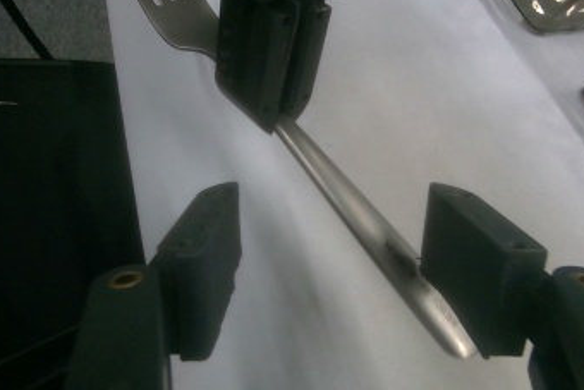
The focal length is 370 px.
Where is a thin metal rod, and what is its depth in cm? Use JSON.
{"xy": [389, 248], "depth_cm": 9.1}
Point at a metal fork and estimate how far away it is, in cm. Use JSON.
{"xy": [181, 16], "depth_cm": 13.6}
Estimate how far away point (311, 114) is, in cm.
18.6
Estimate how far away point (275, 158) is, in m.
0.171
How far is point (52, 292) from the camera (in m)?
0.185
